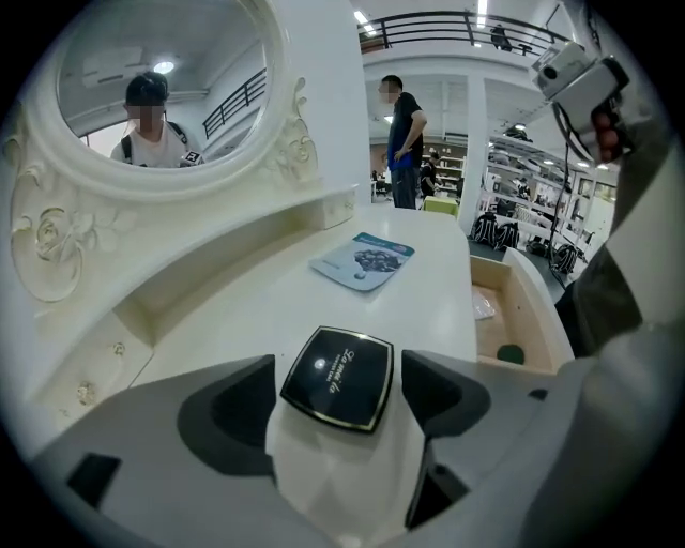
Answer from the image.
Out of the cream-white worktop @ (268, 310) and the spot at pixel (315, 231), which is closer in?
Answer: cream-white worktop @ (268, 310)
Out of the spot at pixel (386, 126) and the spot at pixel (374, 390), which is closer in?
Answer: spot at pixel (374, 390)
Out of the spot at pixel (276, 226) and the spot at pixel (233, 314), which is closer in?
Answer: spot at pixel (233, 314)
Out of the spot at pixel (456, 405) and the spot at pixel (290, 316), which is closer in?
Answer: spot at pixel (456, 405)
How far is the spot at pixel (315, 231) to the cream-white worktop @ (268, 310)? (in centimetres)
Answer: 25.1
